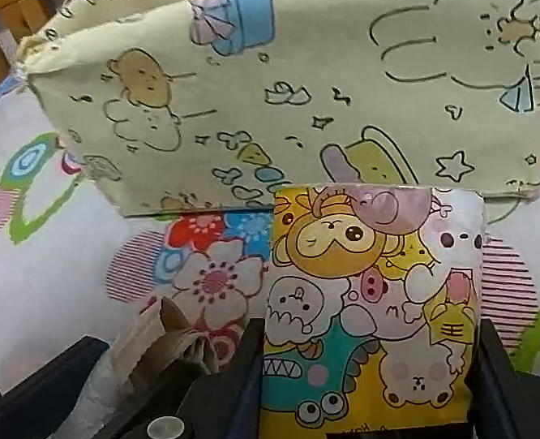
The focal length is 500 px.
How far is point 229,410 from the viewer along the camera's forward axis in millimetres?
86

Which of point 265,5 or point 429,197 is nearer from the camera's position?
point 429,197

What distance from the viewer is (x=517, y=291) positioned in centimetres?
15.3

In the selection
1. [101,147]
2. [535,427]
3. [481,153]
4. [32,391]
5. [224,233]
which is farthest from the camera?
[224,233]

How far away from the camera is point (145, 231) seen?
233 millimetres

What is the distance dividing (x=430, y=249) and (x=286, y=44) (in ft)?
0.258

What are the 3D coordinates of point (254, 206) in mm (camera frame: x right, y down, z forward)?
(-7, -5, 210)

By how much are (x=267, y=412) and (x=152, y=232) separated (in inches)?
5.73

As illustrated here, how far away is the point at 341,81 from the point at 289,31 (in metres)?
0.024

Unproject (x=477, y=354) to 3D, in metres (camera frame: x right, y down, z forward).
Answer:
(0.042, 0.028, 0.094)

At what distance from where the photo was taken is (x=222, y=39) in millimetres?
147

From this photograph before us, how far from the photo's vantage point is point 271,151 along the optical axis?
0.180 m

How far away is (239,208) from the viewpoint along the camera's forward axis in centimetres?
21.5

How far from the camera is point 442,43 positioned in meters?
0.133

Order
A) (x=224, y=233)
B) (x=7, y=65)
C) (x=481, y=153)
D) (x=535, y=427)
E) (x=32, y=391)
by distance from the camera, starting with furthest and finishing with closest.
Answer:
1. (x=7, y=65)
2. (x=224, y=233)
3. (x=481, y=153)
4. (x=32, y=391)
5. (x=535, y=427)

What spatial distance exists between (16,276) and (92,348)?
123mm

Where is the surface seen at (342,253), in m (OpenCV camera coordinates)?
(0.016, 0.007, 0.108)

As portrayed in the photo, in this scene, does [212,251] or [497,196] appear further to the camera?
[212,251]

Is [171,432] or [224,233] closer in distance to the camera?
[171,432]

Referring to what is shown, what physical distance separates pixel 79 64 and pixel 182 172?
0.060 m

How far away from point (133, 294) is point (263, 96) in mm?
103

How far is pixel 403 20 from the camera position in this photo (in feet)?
0.427

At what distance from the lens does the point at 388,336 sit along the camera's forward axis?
99mm
